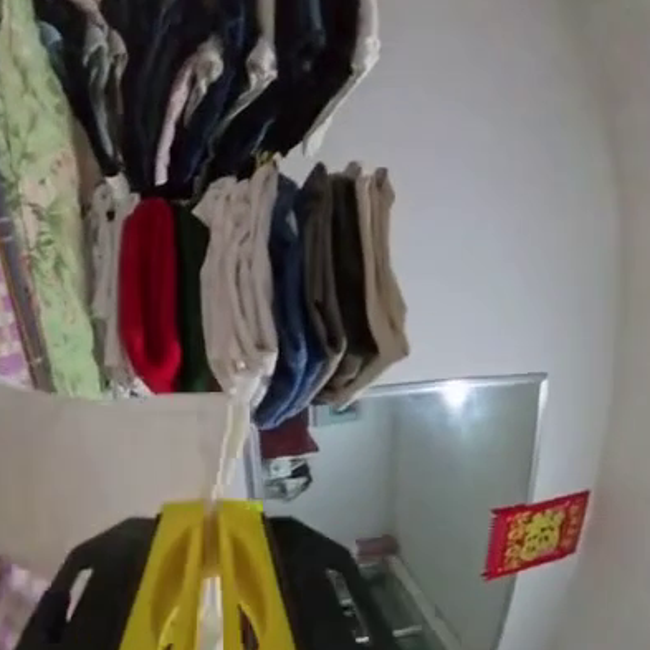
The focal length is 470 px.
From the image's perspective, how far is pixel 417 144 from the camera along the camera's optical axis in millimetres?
2230

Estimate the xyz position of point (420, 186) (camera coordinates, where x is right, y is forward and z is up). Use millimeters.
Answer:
(459, 2272, 674)

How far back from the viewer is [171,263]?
0.628 metres

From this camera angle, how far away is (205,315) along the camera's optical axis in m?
0.623

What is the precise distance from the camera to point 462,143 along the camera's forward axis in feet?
7.484

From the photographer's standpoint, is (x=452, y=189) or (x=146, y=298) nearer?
(x=146, y=298)

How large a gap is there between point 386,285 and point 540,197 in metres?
2.144

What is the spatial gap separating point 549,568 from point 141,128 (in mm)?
3687

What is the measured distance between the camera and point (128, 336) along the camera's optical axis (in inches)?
22.54

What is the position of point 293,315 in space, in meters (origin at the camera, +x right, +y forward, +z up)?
(-0.041, 0.629, 0.013)

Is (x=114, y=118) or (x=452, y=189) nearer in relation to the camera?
(x=114, y=118)

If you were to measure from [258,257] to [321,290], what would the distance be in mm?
94

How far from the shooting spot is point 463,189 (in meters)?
2.323

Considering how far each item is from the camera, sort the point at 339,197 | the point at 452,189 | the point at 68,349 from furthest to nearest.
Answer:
the point at 452,189, the point at 339,197, the point at 68,349

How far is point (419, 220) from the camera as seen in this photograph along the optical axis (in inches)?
90.52

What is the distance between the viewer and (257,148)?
106.1cm

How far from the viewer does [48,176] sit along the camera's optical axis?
0.505m

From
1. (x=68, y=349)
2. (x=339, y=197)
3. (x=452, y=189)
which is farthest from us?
(x=452, y=189)

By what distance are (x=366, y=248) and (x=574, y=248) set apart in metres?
2.299

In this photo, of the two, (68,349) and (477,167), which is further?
(477,167)

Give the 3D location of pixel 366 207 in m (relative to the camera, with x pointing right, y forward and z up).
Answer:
(0.062, 0.702, 0.172)

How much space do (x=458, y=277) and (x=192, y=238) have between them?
1944mm

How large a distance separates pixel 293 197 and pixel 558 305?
229.8cm
